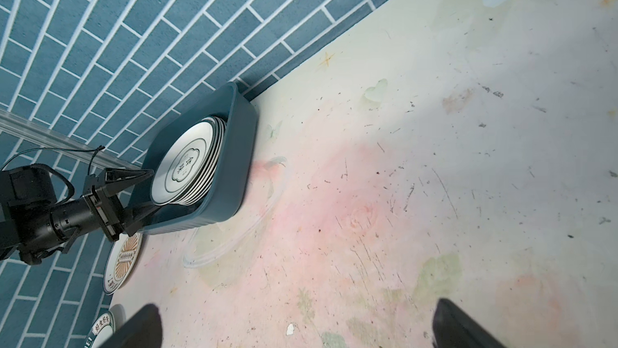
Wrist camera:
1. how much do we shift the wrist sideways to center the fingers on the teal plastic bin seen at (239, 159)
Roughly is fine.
8 centimetres to the left
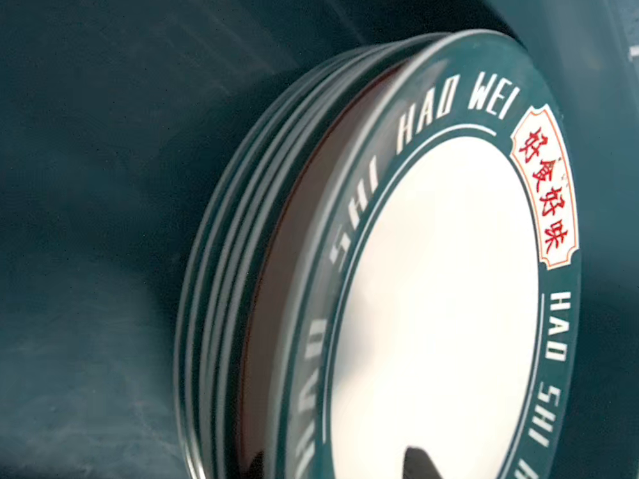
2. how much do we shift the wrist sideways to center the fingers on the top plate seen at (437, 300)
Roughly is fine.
4 centimetres to the right
